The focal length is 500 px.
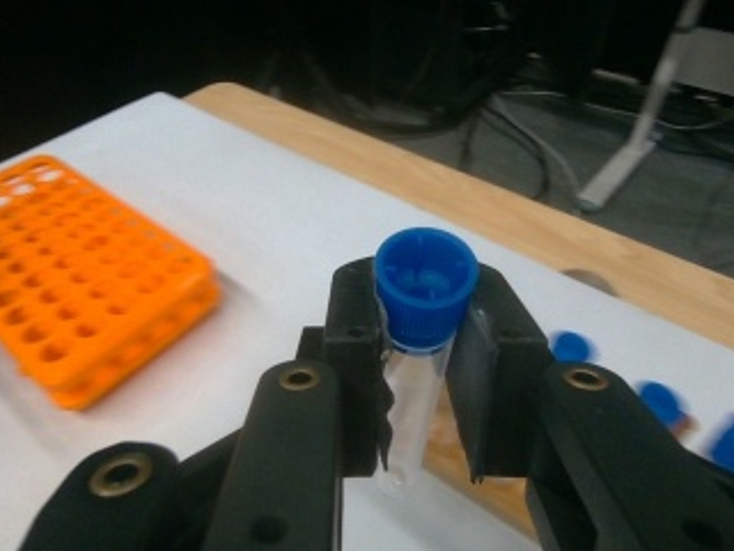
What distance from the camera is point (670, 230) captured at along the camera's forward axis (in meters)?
1.346

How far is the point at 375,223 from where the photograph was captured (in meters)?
0.436

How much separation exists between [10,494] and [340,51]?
154.7 cm

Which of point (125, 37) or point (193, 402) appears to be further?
point (125, 37)

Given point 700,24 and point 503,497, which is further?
point 700,24

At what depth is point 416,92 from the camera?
63.50 inches

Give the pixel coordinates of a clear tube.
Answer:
(411, 402)

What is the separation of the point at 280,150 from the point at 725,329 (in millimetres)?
426

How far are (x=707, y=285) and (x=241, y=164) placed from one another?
0.434 m

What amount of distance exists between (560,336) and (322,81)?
1547 mm

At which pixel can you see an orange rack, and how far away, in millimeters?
[51,276], 332 millimeters

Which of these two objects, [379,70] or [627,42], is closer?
[379,70]

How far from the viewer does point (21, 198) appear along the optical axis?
395 millimetres

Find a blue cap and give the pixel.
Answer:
(425, 285)

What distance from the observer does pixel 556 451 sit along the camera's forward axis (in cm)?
6.7

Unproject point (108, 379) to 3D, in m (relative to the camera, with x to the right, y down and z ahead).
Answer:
(-0.161, 0.065, 0.309)

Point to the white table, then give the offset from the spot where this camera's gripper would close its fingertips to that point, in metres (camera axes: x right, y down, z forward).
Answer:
(258, 216), offset (-0.106, -0.059, 0.336)

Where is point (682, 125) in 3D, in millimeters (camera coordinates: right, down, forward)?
(1069, -510, 1684)

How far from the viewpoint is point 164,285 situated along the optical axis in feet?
1.061

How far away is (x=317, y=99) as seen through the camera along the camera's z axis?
64.73 inches

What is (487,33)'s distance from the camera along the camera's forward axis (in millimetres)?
1695
